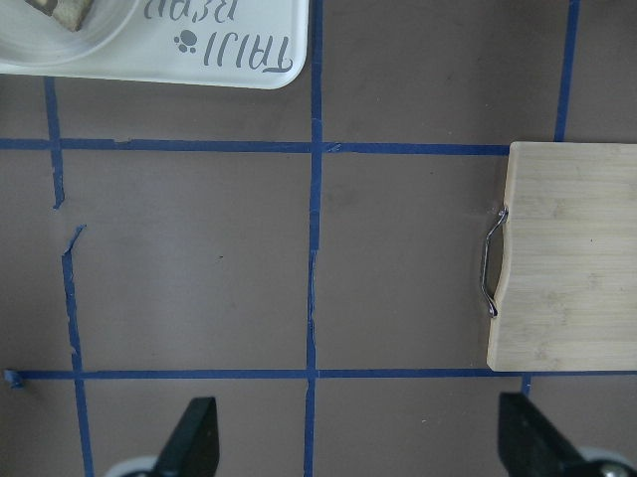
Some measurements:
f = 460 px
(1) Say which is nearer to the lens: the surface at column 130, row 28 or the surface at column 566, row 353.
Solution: The surface at column 130, row 28.
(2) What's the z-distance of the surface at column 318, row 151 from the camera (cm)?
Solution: 44.3 centimeters.
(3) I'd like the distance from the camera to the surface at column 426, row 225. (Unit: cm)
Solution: 46.3 centimeters.
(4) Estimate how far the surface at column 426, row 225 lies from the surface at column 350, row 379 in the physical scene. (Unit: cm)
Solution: 18.4 centimeters.
